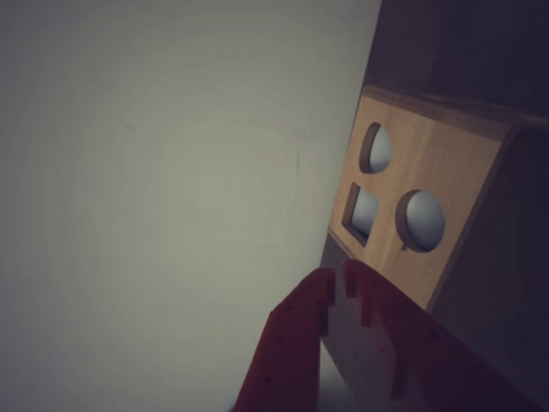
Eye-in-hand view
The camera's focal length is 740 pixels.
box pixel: (433, 155)
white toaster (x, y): No white toaster in this image
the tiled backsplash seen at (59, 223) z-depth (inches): Can't see any tiled backsplash
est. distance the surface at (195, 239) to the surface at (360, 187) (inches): 3.4
